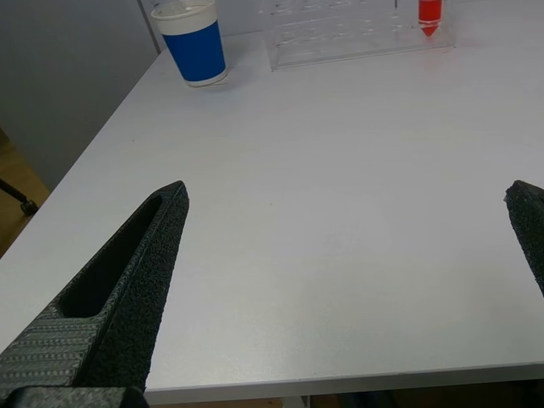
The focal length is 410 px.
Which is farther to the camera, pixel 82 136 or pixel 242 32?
pixel 82 136

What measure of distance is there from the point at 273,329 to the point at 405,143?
0.688 ft

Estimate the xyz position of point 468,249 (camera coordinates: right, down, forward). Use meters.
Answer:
(0.130, 0.030, 0.254)

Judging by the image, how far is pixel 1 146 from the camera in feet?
8.114

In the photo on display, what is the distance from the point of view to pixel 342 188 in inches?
12.92

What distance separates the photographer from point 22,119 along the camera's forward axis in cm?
93.9

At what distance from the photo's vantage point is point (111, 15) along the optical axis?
730mm

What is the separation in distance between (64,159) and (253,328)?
91.4 cm

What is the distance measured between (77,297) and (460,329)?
20.1cm

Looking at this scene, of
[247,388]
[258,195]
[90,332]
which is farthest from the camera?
[258,195]

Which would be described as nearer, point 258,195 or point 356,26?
point 258,195

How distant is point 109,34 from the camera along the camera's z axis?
2.487 ft

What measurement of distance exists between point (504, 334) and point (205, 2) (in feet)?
1.667

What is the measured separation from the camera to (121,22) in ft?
2.416

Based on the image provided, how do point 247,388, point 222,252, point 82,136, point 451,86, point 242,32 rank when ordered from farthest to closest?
point 82,136
point 242,32
point 451,86
point 222,252
point 247,388

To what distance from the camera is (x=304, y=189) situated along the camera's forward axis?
1.107 feet

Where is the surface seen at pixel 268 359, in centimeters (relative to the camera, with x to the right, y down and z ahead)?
(-0.1, 8.8, 23.1)

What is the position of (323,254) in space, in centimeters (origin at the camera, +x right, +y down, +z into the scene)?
(3.7, 3.5, 28.0)

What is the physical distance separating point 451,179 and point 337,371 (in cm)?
17.9

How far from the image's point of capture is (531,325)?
20.6 centimetres

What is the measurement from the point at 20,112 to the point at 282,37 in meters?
0.665

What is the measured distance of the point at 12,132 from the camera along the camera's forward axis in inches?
38.25

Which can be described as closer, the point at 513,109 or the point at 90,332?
the point at 90,332
